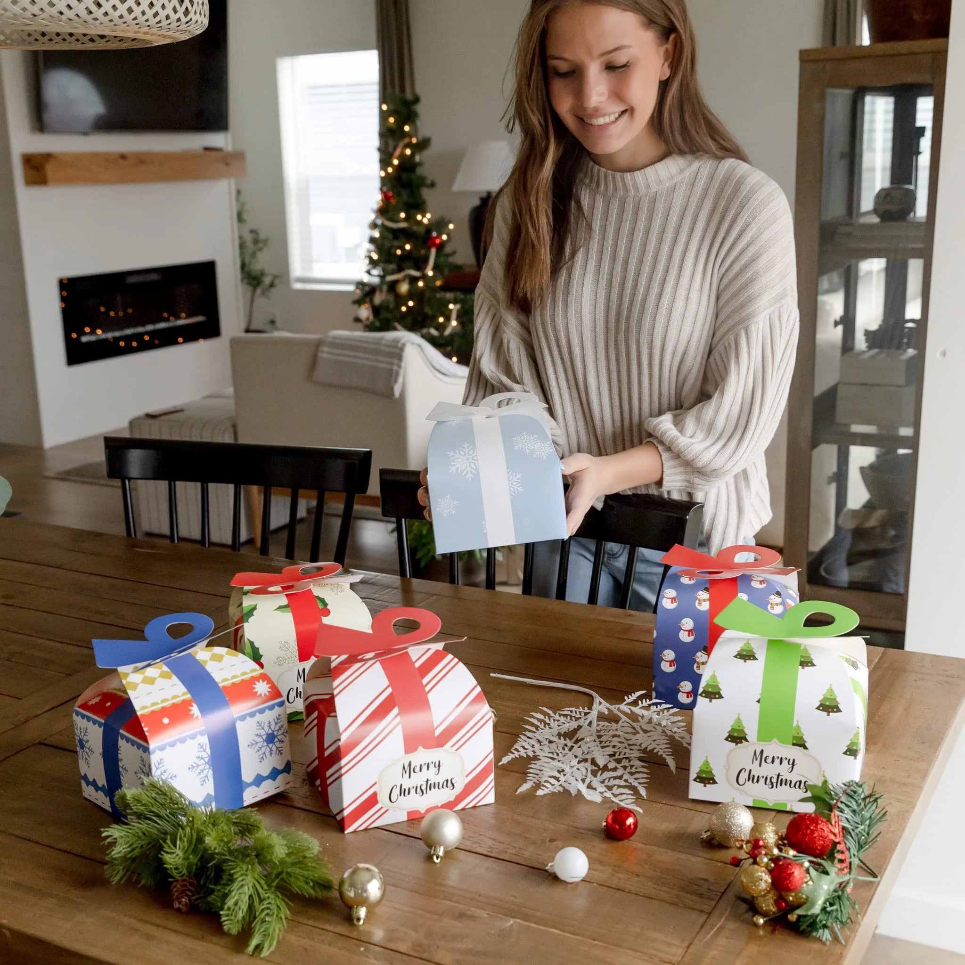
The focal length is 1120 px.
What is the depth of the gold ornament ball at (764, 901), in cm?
80.0
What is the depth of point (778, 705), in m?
0.944
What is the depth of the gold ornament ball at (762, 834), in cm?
82.5
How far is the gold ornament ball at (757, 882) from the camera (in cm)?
79.5
